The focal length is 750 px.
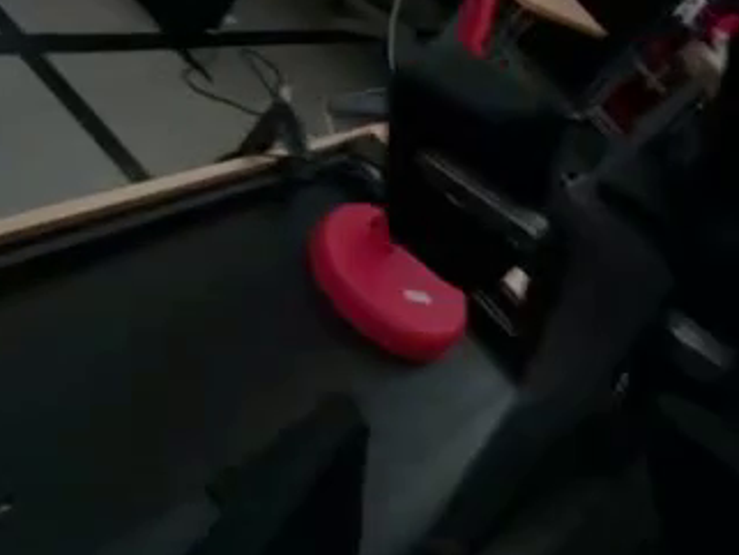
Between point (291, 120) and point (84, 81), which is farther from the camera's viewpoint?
point (84, 81)

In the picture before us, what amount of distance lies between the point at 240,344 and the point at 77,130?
151.4 centimetres

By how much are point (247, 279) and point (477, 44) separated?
28.6 cm

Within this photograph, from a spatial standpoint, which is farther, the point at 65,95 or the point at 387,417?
the point at 65,95

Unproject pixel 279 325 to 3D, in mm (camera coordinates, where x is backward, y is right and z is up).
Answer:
(-525, -61, -34)

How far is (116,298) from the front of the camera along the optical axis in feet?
1.491

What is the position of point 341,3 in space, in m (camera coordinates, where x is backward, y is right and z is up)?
(-3.332, -0.115, 1.206)

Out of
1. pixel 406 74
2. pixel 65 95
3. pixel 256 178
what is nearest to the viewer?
pixel 406 74

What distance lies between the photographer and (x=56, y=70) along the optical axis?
1929 millimetres

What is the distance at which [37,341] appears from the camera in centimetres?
40.6

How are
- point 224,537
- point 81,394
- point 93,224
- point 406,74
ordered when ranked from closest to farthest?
point 224,537 → point 406,74 → point 81,394 → point 93,224

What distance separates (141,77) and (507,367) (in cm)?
176.1

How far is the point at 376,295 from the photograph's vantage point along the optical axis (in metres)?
0.571

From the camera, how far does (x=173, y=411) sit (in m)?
0.427

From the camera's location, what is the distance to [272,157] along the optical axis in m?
0.631

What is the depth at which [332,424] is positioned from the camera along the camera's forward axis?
9.4 cm

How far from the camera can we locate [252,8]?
2.776 m

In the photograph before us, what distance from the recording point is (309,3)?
3.125 metres

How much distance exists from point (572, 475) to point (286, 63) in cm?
265.8

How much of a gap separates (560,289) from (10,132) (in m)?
1.770

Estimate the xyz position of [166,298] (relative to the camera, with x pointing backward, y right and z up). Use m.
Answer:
(-0.479, -0.126, -0.013)

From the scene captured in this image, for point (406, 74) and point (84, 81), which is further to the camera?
point (84, 81)

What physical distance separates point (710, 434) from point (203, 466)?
36.3 centimetres
